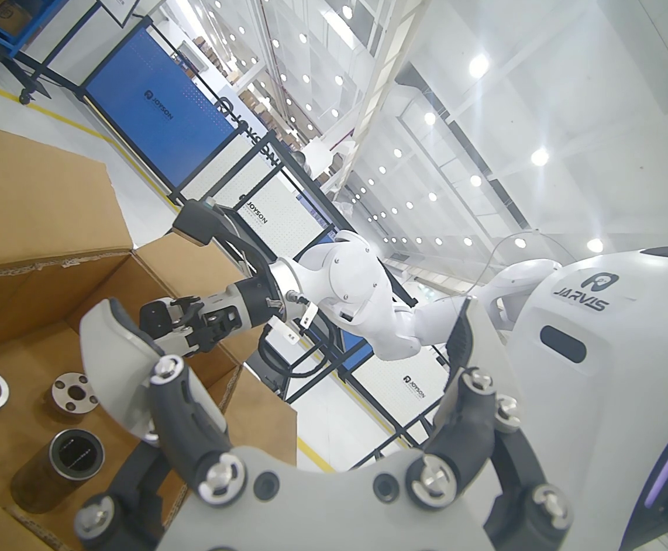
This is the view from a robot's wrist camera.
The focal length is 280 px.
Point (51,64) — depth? 2.22 metres
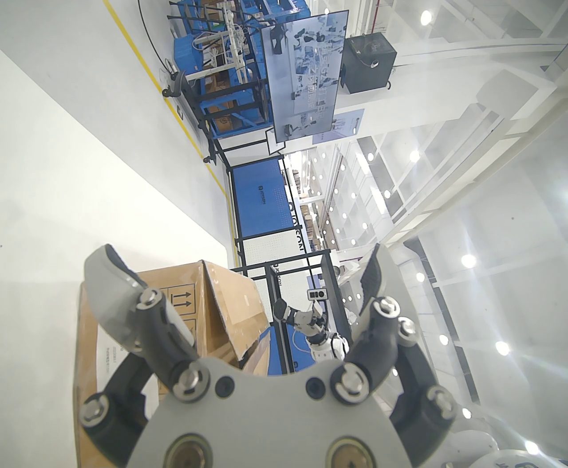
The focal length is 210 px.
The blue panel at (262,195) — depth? 3.65 metres
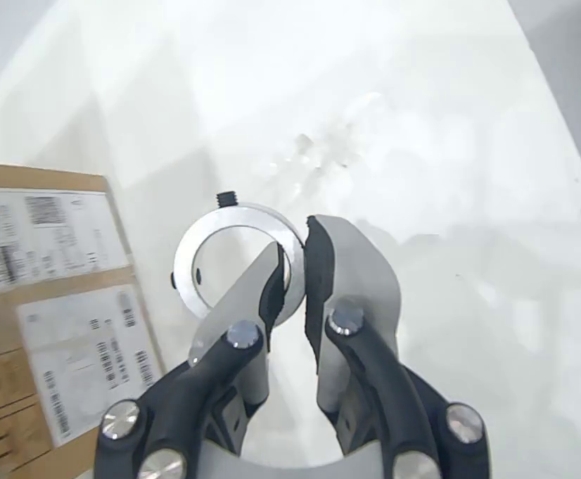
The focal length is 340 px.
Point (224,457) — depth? 0.06 metres
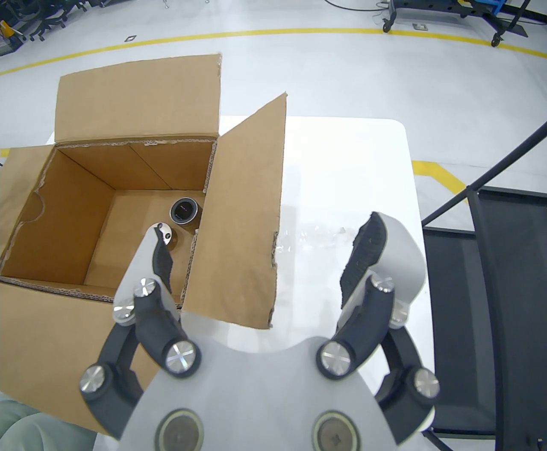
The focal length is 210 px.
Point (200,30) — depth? 1.98 metres
